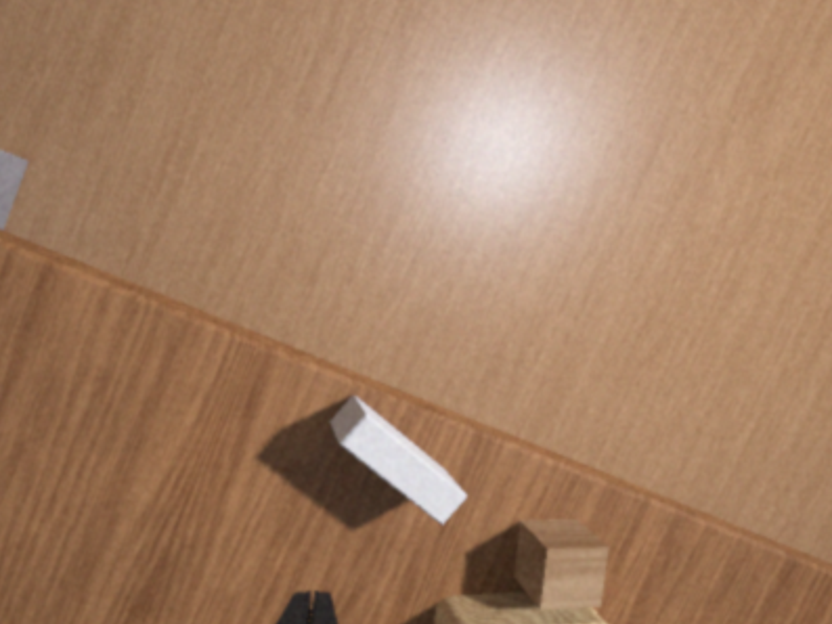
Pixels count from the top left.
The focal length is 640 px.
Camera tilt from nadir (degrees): 16
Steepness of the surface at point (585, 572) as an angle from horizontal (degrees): 0
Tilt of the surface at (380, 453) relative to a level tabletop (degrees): 0
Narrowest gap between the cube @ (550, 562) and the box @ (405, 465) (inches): 1.7
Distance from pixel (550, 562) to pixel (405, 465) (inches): 2.9
